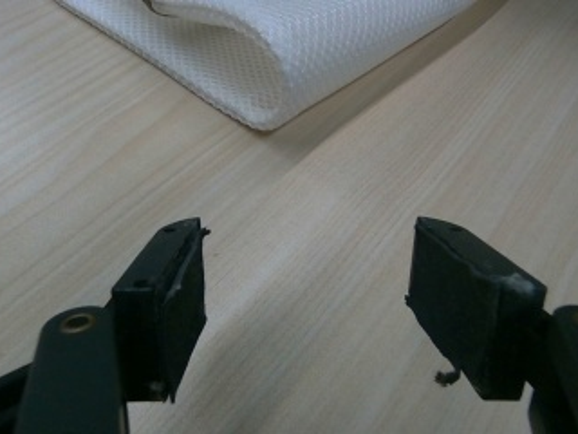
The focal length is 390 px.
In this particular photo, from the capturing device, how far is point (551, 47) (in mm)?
248

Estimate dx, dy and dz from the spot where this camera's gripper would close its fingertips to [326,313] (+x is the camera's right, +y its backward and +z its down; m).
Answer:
(0.007, -0.029, 0.028)

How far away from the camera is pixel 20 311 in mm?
133

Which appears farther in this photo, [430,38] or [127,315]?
[430,38]

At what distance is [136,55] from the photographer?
0.21 m

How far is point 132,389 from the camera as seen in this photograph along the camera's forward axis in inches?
2.78

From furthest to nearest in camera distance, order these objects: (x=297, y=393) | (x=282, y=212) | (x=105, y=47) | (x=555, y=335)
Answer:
(x=105, y=47) > (x=282, y=212) > (x=297, y=393) > (x=555, y=335)

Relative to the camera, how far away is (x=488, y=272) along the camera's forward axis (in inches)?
2.78

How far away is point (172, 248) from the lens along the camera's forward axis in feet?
0.27

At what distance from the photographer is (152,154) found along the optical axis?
6.89 inches

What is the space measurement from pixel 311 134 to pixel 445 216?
0.07 meters

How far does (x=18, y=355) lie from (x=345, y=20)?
0.19 meters

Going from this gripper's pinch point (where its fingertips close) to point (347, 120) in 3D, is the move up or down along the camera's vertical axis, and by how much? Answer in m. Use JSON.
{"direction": "up", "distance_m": 0.056}

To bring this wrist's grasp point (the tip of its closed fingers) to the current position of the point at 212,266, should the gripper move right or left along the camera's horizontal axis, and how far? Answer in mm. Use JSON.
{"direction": "left", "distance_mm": 35}

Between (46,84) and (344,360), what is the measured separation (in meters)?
0.19

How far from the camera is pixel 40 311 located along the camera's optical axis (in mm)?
133

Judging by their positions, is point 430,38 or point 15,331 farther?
point 430,38

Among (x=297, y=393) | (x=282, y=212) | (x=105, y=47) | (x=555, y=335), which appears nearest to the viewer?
(x=555, y=335)

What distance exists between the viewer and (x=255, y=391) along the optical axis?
12.7cm

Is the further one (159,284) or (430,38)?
(430,38)

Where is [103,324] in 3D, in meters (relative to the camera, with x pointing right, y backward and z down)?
(-0.031, -0.064, 0.018)

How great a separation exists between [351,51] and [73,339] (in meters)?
0.17

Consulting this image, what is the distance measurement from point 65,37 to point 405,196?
0.20m

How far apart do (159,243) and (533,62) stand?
0.25m

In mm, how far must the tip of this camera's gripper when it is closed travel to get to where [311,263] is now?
41

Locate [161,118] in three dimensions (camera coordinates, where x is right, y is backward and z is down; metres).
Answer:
(-0.061, -0.187, -0.047)

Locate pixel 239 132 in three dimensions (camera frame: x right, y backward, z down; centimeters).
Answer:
(-2.4, -18.6, -4.0)
